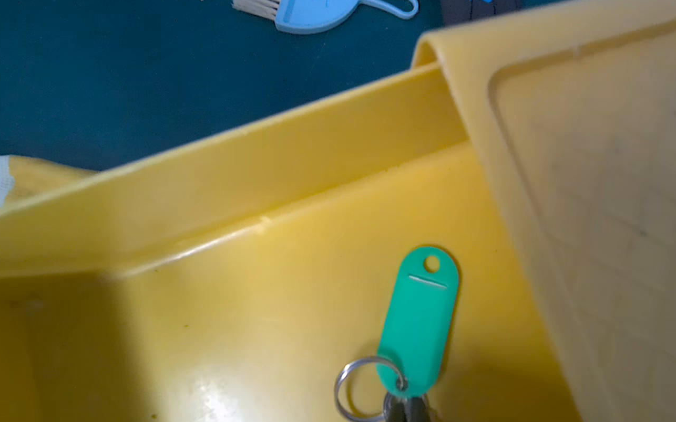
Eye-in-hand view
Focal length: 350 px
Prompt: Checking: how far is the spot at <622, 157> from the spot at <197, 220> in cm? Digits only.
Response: 11.4

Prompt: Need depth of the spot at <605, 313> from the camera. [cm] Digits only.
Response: 6.2

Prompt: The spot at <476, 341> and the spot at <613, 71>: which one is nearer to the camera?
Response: spot at <613, 71>

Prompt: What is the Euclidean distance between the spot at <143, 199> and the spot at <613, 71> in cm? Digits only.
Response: 11.5

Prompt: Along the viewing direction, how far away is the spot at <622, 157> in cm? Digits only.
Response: 7.0

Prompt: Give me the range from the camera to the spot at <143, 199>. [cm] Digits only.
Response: 9.6

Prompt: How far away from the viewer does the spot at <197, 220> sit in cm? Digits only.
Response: 11.5

